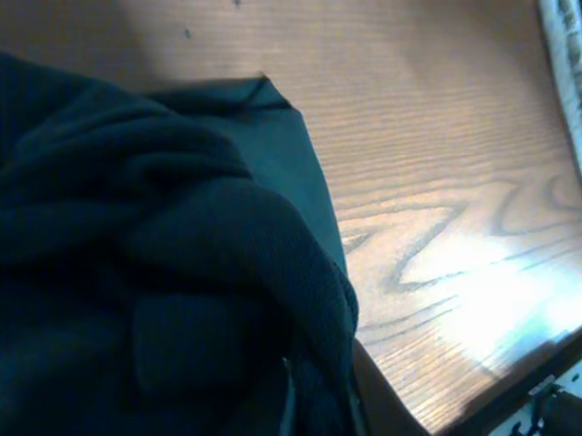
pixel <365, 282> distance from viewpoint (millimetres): 300
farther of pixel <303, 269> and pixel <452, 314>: pixel <452, 314>
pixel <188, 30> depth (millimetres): 228
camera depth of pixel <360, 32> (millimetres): 282
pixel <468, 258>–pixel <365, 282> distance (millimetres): 122
